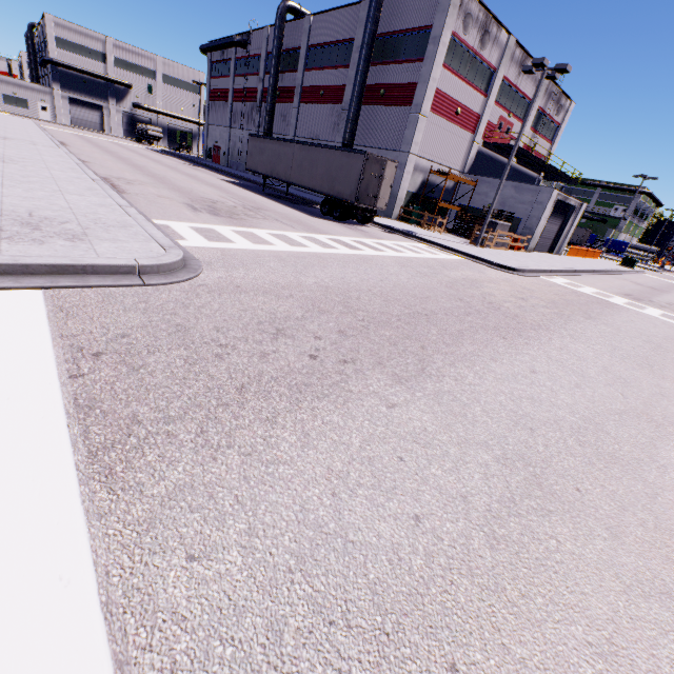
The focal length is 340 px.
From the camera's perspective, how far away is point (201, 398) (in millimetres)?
3637

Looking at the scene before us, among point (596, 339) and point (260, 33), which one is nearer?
point (596, 339)

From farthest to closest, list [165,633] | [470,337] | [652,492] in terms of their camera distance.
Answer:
[470,337] > [652,492] > [165,633]

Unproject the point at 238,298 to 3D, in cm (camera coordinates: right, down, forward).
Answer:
(-185, -72, 635)

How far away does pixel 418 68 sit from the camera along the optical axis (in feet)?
79.3

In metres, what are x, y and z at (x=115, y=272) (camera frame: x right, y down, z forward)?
(-3.86, -1.13, 5.88)

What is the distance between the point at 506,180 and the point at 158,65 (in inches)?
2795

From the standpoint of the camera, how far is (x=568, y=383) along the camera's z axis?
20.1 feet

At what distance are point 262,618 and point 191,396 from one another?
2229 millimetres

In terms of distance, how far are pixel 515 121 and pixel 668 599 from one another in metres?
40.0

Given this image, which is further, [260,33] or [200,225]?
[260,33]

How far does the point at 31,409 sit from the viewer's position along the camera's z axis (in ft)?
9.91

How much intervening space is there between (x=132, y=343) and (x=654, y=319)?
18634 mm

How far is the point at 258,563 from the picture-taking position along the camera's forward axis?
2281 millimetres

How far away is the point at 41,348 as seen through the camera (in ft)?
12.5

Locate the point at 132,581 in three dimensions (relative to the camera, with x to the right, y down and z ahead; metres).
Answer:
(-1.24, 1.48, 2.04)

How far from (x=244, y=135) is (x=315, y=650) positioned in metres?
51.2

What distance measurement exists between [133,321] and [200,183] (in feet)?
71.3

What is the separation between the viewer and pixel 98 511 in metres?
2.36

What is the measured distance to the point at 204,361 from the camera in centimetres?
427

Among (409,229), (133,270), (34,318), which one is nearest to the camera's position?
(34,318)

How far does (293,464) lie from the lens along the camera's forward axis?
3102 mm

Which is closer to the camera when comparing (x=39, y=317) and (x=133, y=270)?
(x=39, y=317)
